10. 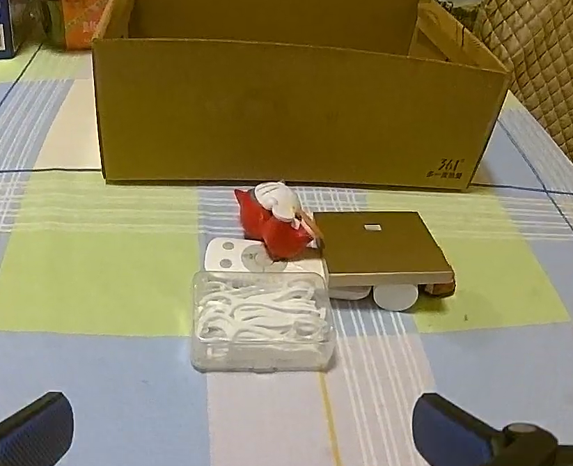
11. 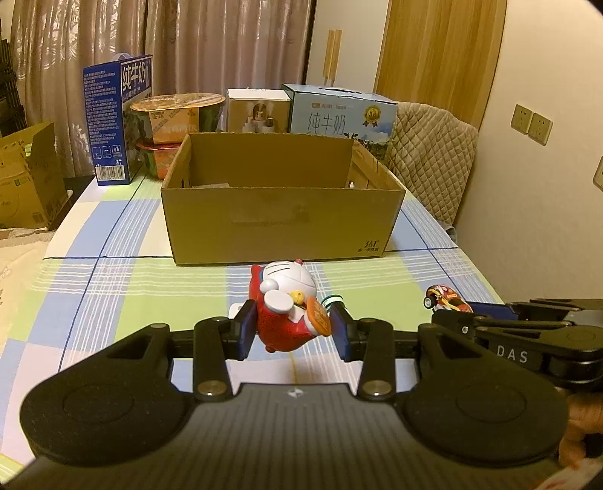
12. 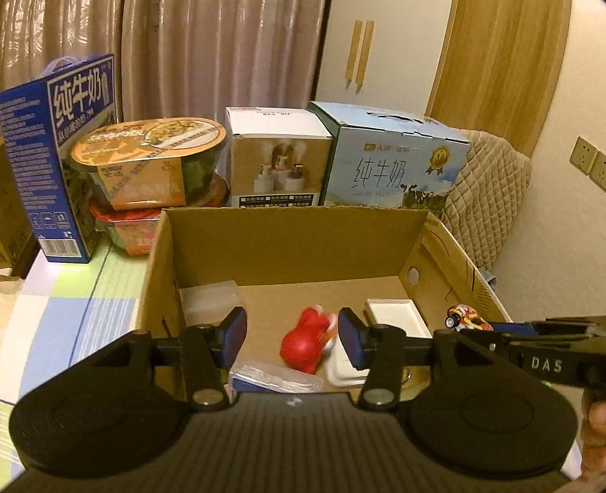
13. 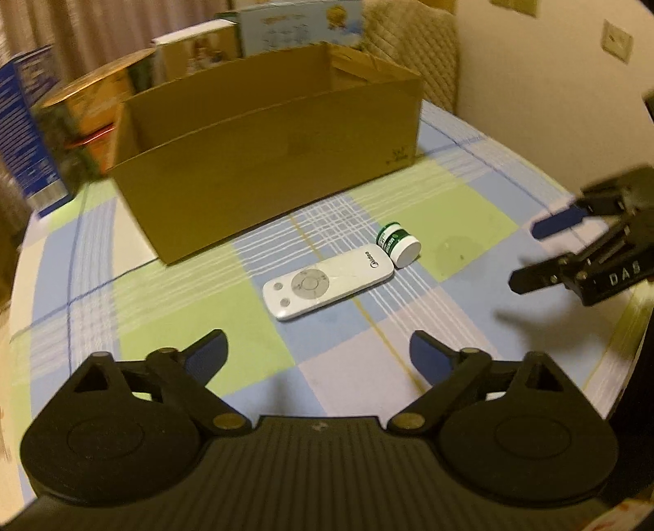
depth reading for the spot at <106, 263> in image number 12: 36.2 centimeters.
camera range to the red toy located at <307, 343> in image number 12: 27.8 centimeters.
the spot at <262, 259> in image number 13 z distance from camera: 29.4 centimeters.
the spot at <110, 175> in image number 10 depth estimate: 40.5 centimeters.
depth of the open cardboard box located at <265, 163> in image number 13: 26.7 centimeters.
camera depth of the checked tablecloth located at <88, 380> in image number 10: 27.6 centimeters.
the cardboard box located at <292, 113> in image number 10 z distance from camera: 39.0 centimeters.
